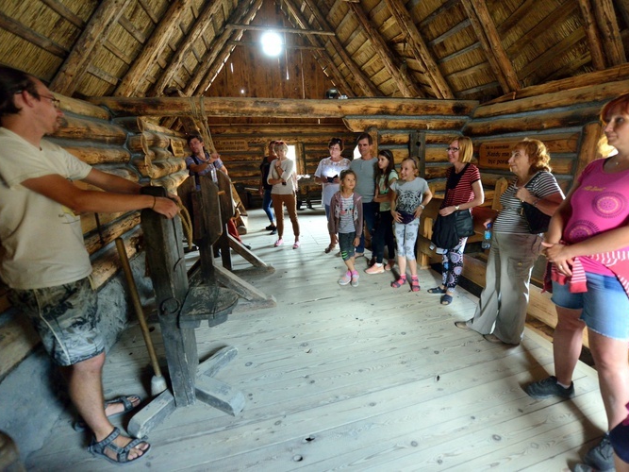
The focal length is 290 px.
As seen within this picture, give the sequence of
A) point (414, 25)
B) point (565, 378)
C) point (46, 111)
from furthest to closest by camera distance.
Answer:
point (414, 25) → point (565, 378) → point (46, 111)

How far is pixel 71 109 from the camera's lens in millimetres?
3744

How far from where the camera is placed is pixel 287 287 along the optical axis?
4.31 metres

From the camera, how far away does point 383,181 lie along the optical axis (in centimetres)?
428

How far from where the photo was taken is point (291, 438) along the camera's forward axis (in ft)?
6.51

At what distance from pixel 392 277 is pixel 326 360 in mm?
2075

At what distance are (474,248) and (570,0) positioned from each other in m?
4.01

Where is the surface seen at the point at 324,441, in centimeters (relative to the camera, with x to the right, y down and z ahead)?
(8, 138, 195)

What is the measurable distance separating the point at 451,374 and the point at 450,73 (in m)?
6.09

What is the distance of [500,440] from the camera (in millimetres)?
1861

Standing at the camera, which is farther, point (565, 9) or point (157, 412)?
point (565, 9)

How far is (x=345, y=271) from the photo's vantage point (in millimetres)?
4769

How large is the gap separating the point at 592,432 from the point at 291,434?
2035mm

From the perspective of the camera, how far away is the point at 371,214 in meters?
4.58

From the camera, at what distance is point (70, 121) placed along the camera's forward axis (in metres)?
3.55

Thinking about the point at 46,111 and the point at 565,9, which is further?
the point at 565,9

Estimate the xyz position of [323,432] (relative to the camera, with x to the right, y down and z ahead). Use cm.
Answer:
(7, 137, 201)

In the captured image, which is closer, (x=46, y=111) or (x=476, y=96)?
(x=46, y=111)

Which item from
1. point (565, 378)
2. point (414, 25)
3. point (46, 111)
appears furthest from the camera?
point (414, 25)

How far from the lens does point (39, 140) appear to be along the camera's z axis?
1.71 meters

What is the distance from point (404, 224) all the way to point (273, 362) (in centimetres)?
231

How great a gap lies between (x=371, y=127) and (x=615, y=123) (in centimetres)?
483

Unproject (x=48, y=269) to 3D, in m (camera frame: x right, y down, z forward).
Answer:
(-1.47, 0.19, 1.68)
